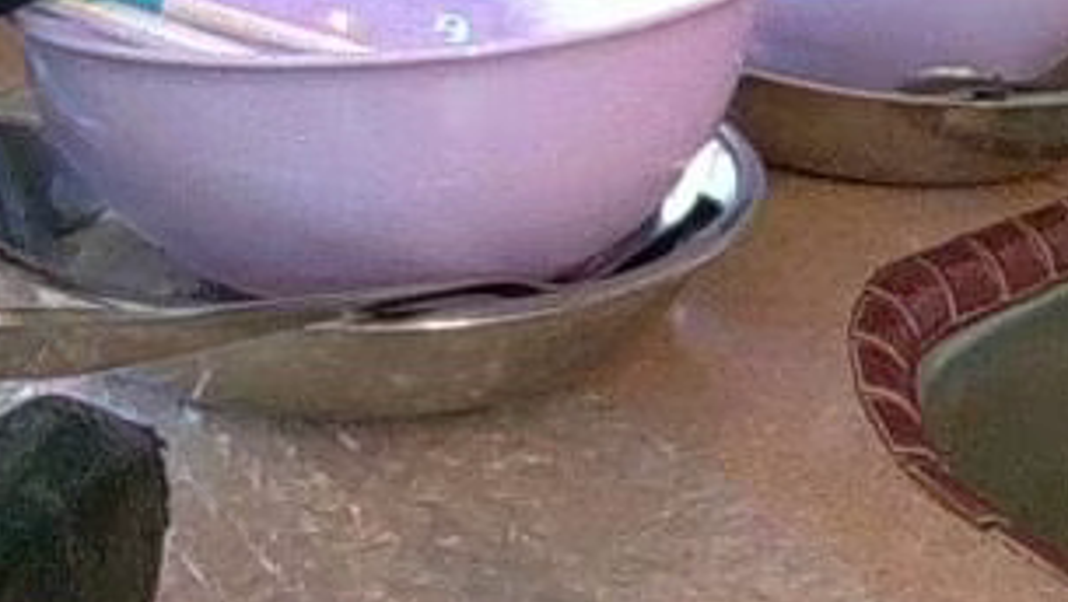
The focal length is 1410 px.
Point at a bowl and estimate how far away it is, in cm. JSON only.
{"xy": [593, 36], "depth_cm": 21.3}
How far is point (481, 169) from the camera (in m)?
0.219
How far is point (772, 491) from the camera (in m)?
0.235
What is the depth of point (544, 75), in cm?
21.3
